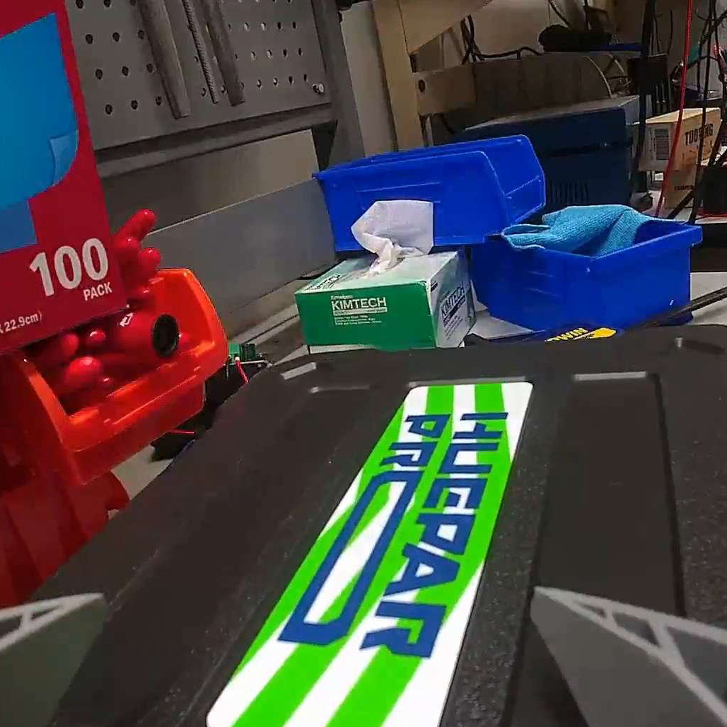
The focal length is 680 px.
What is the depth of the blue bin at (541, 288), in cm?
57.2
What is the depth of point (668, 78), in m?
1.052
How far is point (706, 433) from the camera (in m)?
0.171
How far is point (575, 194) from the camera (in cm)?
85.4
